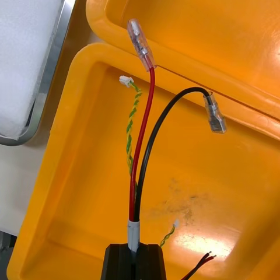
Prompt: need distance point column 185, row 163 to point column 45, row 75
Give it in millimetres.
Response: 189 millimetres

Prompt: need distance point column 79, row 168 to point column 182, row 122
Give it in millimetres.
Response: 142 millimetres

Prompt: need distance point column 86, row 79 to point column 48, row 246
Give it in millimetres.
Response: 258 millimetres

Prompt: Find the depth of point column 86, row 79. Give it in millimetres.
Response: Close to 194 millimetres.

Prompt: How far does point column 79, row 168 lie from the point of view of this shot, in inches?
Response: 11.6 inches, roughly.

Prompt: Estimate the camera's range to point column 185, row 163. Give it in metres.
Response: The camera is 0.287 metres from point column 185, row 163.

